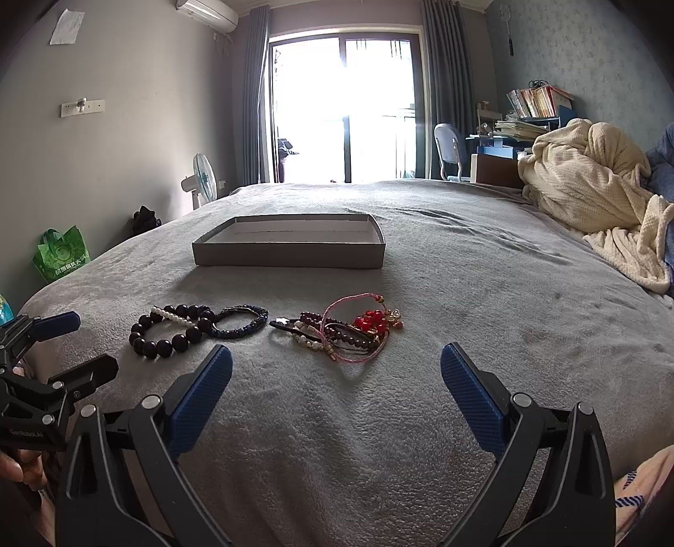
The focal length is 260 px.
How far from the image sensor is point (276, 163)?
279.8cm

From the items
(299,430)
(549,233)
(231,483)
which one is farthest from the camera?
(549,233)

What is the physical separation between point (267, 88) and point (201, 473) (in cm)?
316.4

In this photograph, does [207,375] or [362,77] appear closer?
[207,375]

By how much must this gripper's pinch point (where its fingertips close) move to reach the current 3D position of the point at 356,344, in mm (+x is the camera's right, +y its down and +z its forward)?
(18, 20, 80)

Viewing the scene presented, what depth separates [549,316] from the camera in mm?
234

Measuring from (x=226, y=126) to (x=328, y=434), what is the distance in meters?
2.947

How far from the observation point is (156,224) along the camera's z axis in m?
1.332

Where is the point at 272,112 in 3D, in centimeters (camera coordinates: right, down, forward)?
(-70.3, -188.9, 249.3)

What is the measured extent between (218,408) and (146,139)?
201.8 cm

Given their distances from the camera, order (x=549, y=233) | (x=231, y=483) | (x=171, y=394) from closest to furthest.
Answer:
(x=171, y=394) < (x=231, y=483) < (x=549, y=233)

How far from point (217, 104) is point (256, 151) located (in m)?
0.687

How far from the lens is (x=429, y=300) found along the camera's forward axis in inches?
10.91

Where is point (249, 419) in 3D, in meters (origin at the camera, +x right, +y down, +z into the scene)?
(-0.050, 0.086, 0.132)

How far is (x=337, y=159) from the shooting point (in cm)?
286.2

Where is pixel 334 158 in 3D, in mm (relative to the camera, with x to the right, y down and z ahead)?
(9, -1406, 2871)

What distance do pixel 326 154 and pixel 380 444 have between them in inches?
125.20

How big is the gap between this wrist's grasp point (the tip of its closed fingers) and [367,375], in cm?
7.1

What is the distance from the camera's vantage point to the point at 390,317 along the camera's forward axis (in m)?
0.248

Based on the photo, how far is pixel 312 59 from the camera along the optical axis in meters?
2.291

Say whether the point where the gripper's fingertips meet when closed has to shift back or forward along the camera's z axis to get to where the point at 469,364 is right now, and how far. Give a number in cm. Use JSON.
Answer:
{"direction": "back", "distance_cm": 4.1}

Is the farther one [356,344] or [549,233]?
[549,233]

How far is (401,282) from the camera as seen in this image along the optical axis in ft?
1.050

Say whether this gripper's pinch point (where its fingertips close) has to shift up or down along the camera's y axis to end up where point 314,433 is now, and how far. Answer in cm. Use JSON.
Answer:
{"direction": "down", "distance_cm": 5.7}

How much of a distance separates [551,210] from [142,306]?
1.267 m

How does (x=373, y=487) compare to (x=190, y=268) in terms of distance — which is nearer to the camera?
(x=373, y=487)

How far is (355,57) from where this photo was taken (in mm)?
2176
